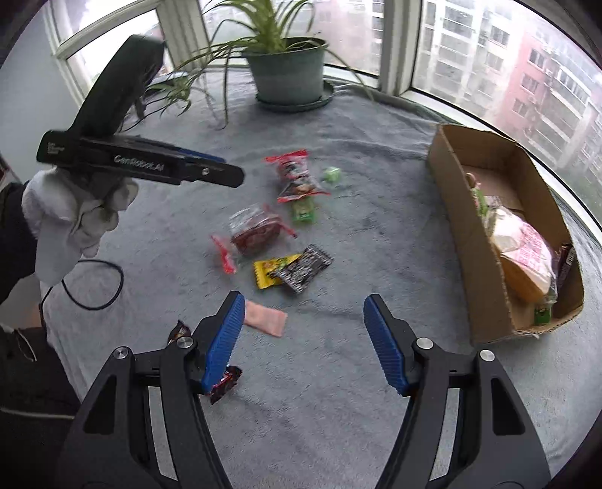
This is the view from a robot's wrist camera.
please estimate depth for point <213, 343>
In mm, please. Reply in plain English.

From where the picture was taken, point <213, 343> is about 75 mm away.

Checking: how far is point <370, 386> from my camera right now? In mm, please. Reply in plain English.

In this image, the depth of point <370, 386> is roughly 154 mm.

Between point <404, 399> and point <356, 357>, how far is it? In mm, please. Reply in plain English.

The real-world distance between point <356, 357> and point <404, 399> is approximately 59 mm.

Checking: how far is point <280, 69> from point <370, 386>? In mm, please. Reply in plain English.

The straight-line distance between point <280, 69> and point <370, 386> is 410 mm.

